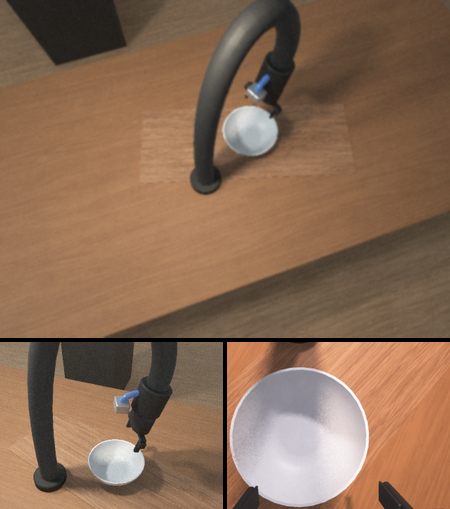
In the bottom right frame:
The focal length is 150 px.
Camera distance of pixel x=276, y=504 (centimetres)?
20.3 cm

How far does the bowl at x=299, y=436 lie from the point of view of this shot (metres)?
0.212 m

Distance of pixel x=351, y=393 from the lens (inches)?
7.3 in

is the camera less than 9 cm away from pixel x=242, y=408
no

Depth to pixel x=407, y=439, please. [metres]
0.258 m

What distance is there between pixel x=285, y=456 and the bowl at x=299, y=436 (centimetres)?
3.3 cm

